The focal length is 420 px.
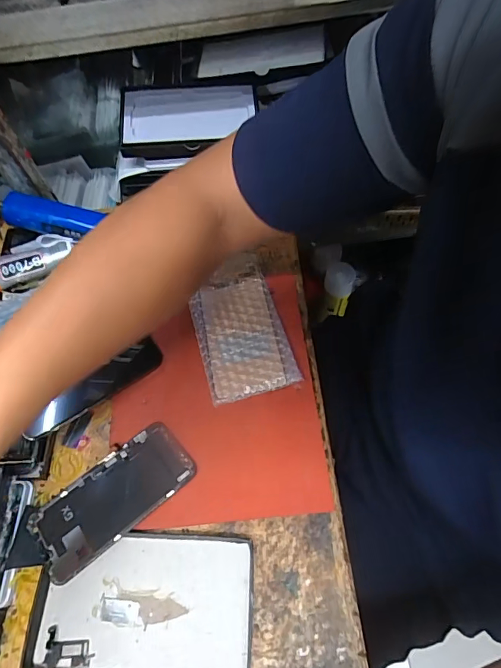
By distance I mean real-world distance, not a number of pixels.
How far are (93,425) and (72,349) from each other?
0.622 feet

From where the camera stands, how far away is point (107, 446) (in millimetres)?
411

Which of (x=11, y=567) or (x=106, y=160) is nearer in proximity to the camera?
(x=11, y=567)

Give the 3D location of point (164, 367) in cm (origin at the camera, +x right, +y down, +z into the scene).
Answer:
(-9.0, 3.5, 43.6)

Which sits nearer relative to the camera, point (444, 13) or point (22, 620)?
point (444, 13)

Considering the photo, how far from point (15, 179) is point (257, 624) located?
0.501 metres

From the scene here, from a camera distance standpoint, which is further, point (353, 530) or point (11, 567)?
point (353, 530)

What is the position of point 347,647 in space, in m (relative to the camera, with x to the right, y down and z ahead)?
(0.073, 0.239, 0.322)

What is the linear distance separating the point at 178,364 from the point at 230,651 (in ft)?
0.811

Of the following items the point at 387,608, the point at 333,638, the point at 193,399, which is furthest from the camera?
the point at 387,608

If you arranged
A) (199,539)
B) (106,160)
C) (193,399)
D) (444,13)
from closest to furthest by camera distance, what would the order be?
1. (444,13)
2. (199,539)
3. (193,399)
4. (106,160)

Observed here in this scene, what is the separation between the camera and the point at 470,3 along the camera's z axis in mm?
196

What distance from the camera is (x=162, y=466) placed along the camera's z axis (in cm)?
38.6

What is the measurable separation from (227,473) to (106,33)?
0.414 meters

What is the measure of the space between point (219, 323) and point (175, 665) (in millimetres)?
295

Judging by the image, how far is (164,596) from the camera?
345mm

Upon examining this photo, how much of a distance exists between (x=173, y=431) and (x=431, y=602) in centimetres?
34.9

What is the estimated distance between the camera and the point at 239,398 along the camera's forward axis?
0.410 meters

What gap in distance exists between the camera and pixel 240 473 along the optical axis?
15.12 inches

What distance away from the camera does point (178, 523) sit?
0.368 m

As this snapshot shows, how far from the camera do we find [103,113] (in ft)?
2.386

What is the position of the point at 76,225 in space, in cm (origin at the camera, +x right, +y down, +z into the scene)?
(-20.5, -12.7, 48.8)

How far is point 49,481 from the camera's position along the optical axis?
1.298ft
